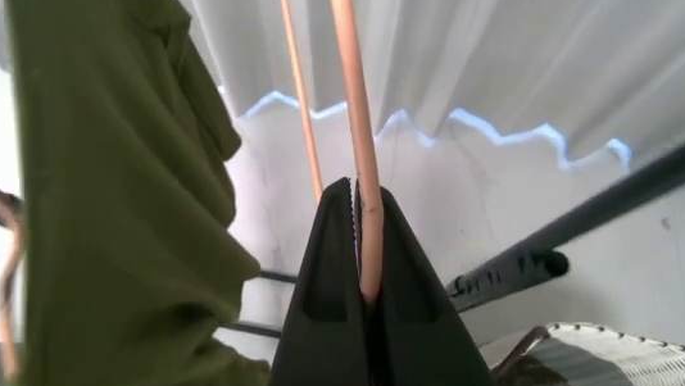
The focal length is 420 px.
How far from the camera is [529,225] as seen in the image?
3.881 feet

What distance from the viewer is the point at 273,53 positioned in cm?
112.0

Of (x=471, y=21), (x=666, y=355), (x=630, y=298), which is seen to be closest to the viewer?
(x=666, y=355)

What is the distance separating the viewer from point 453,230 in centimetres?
115.4

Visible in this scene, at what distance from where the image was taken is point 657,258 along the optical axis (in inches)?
46.03

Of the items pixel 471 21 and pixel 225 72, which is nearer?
pixel 471 21

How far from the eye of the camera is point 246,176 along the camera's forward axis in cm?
121.7

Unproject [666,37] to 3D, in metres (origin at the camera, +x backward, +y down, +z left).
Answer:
(-0.869, -0.314, -0.655)

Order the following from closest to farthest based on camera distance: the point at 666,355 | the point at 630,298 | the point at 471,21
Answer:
the point at 666,355
the point at 471,21
the point at 630,298

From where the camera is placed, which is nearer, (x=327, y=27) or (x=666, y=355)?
(x=666, y=355)

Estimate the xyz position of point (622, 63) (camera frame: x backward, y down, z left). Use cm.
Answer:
(-95.0, -28.8, -62.3)

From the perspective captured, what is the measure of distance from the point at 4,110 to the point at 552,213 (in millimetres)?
1701

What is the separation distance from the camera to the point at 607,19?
84.6cm

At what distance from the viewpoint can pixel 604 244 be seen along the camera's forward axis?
3.856 feet

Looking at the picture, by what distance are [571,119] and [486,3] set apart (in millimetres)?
518

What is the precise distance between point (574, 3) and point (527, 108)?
36.0cm

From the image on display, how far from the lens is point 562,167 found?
4.157ft

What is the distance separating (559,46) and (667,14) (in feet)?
0.602

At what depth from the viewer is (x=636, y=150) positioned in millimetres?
1256

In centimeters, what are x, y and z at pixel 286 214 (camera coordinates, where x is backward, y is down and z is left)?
(-117.5, 6.2, 16.0)

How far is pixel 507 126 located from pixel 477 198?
0.237m

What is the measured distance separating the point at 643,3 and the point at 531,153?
51.9 centimetres

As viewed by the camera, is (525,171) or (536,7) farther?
(525,171)
